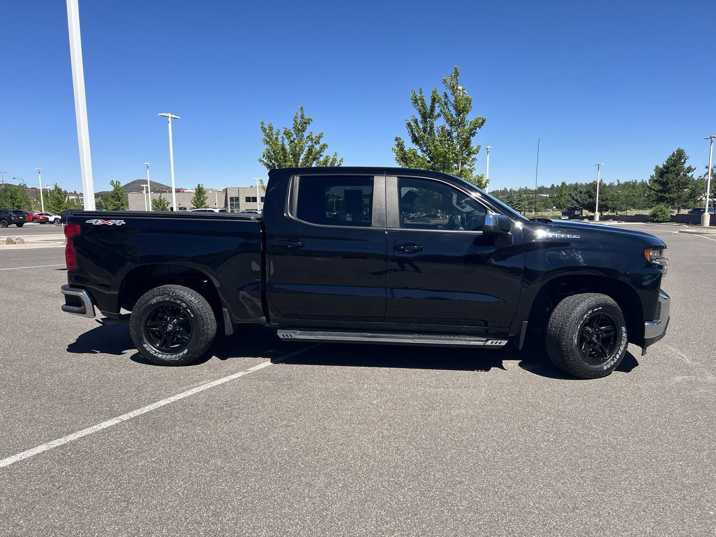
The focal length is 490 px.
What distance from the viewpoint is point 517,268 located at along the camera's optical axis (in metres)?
4.39

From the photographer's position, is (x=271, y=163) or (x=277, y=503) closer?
(x=277, y=503)

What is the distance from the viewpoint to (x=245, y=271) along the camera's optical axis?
464 cm

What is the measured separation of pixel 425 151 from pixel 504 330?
1762 centimetres

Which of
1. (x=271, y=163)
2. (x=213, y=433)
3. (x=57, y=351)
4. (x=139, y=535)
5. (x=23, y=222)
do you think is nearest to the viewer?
(x=139, y=535)

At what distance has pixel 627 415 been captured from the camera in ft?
12.3

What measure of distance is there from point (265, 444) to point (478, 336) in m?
2.24

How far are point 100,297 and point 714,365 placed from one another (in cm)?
622

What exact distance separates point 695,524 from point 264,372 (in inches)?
135

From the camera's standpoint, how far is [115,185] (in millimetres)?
60062

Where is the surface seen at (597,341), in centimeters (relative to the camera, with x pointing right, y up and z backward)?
(221, -67, -450)

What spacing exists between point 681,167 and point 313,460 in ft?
226

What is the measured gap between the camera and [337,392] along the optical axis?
4176 millimetres

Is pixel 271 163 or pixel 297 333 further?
pixel 271 163

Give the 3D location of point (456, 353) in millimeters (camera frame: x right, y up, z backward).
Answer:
(1101, -946, -5426)

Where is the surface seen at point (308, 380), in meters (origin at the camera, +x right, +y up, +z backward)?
(-0.46, -1.03, -4.46)

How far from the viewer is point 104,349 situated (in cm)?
550

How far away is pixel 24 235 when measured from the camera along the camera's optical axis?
29828 mm

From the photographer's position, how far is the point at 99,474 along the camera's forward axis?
289 cm

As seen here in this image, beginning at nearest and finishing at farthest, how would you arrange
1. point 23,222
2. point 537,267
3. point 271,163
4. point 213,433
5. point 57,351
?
1. point 213,433
2. point 537,267
3. point 57,351
4. point 271,163
5. point 23,222

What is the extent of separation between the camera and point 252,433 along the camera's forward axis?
11.2 ft

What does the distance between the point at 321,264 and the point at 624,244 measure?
275cm

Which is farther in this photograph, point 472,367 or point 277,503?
point 472,367
